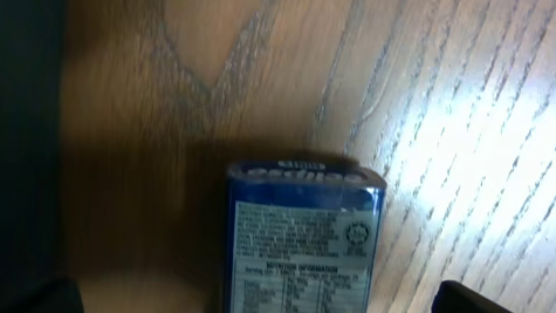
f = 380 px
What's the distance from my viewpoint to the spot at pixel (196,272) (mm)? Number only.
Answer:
118
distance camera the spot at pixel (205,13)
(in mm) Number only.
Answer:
101
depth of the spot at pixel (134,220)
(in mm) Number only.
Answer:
114
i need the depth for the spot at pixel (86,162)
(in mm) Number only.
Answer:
109
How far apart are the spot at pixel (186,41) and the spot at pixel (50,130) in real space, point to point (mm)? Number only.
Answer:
48
